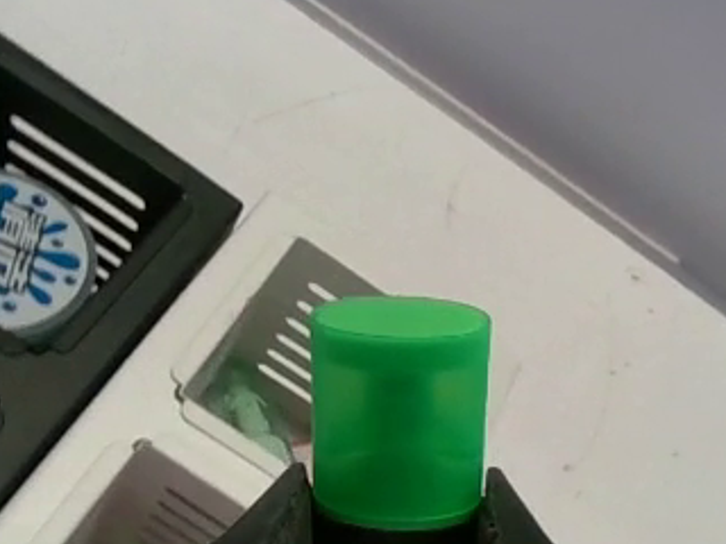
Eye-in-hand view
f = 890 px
Query: how much deeper in the frame is pixel (552, 307) than pixel (470, 361)
Use a full sentence.
Result: The extra depth of pixel (552, 307) over pixel (470, 361) is 39.6 centimeters.
Query: Out of pixel (3, 268) and pixel (522, 248), which is closer in? Use a full sentence.
Result: Of pixel (3, 268) and pixel (522, 248), the shallower in depth is pixel (3, 268).
Query: Pixel (62, 341) is how far from the camera? Use a full sentence.
Result: The distance between the camera and pixel (62, 341) comes out to 25.1 centimeters.
Query: Depth order question: does pixel (311, 46) come after pixel (457, 443) going away from the camera? Return a boolean.
Result: true
Query: What is the distance between pixel (311, 46) and pixel (457, 443), measured point to point? Tell me briefly.
Result: Straight-line distance, pixel (311, 46) to pixel (457, 443): 45.7 centimeters.
Query: What distance is there between pixel (470, 361) and pixel (522, 248)? Use a full sentence.
Result: The Euclidean distance from pixel (470, 361) to pixel (522, 248) measures 42.0 centimeters.
